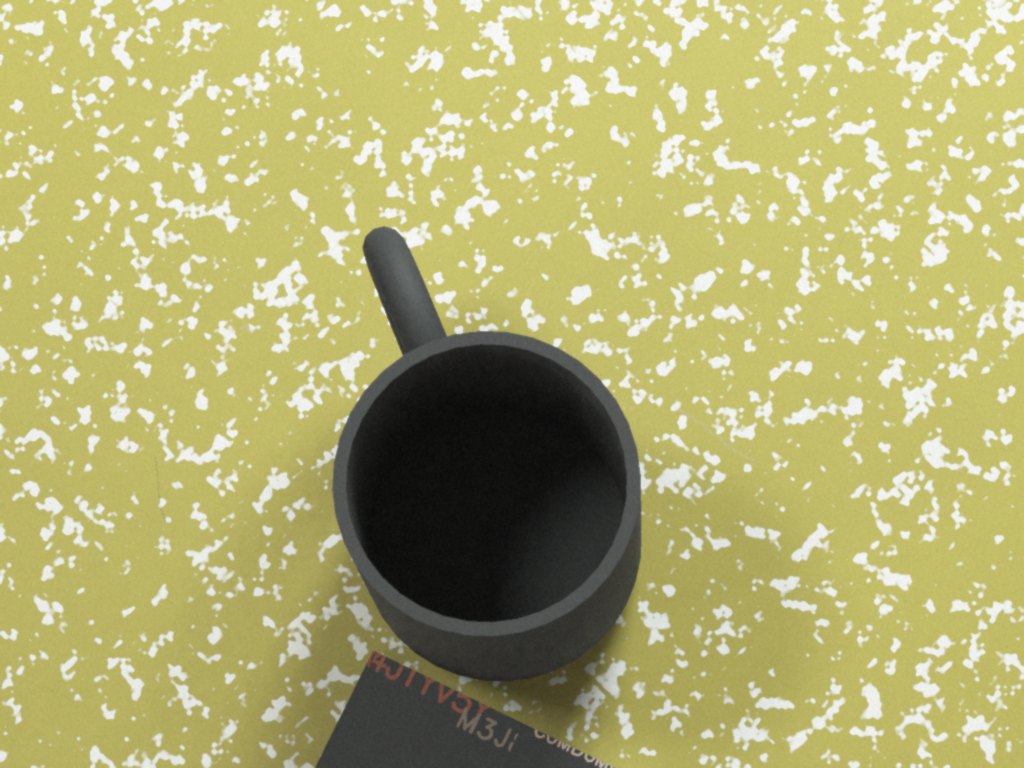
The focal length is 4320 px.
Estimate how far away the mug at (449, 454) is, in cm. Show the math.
Physical span ≈ 6.6 cm
Edges: (339, 440), (640, 480)
Span in pixels = √((640 - 339)² + (480 - 440)²) = 304 px
Depth = focal length · physical span / span in pixels = 4320 · 6.6 / 304 = 93.8 cm
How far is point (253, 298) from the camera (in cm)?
104.7
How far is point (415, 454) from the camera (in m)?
1.03
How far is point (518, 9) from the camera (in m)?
1.06
